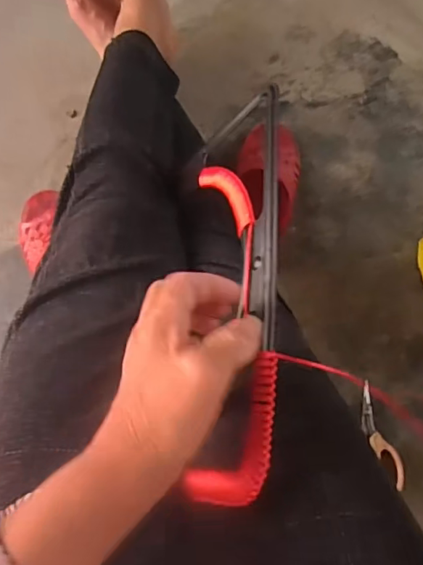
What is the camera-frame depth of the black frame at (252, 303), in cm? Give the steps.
Opposite edges: (247, 105), (226, 506)
Real size across the line of sight ≈ 30.5 cm
Size in the image = sqrt((247 - 226)^2 + (506 - 105)^2) = 402 px
Focal length ≈ 520 px
Depth = focal length * real size / size in the image = 520 * 30.5 / 402 = 39.5 cm
